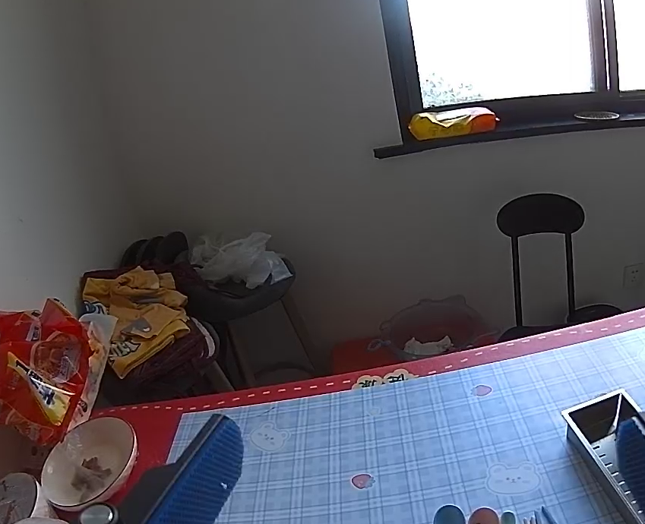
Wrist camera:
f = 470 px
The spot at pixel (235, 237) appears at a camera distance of 1.36 metres.
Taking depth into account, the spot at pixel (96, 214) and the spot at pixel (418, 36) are 1.06 metres apart.
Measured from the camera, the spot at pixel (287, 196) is 1.39 metres away.
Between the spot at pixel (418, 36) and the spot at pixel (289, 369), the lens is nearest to the spot at pixel (418, 36).
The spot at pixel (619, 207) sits 1.34 metres from the camera.
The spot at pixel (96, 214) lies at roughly 1.19 metres from the camera.
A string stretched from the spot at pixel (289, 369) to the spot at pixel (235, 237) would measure 0.49 metres.
